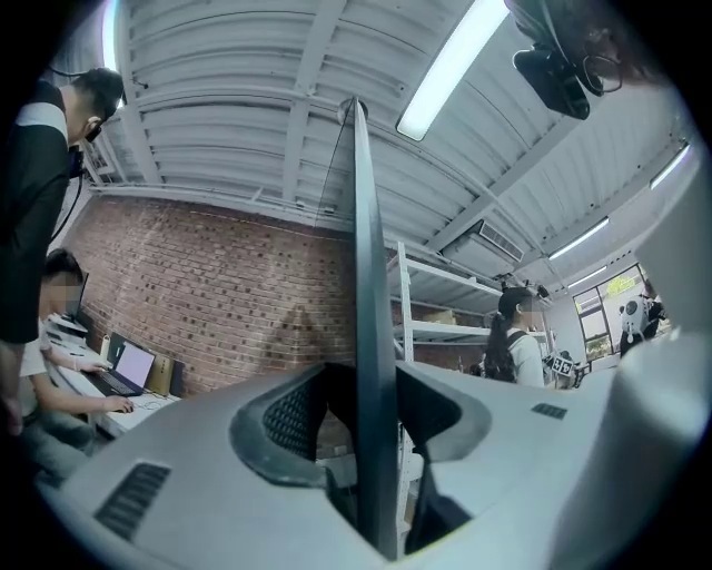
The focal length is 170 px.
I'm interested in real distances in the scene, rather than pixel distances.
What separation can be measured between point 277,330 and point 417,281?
1176mm

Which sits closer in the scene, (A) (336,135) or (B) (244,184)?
(A) (336,135)

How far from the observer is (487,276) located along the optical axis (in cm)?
248.4

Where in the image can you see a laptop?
[128,366]

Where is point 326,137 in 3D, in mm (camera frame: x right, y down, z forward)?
(-273, -1275, 1192)

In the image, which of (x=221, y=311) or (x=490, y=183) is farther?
(x=490, y=183)

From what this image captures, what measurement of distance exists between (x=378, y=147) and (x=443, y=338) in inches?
75.24

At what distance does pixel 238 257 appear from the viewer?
1.311 m

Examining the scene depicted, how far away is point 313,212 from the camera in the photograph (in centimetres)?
163.2

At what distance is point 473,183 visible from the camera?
56.04 inches

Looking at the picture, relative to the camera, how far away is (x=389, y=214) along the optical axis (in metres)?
1.962

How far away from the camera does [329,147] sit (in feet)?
4.194

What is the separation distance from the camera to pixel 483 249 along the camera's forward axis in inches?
74.73

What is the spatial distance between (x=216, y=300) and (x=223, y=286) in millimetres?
124

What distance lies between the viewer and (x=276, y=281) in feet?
4.476

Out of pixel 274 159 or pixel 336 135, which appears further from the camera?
pixel 274 159

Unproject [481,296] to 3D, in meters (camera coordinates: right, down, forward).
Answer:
(1.271, 0.148, 1.500)

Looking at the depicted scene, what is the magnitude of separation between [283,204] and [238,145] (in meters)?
0.781
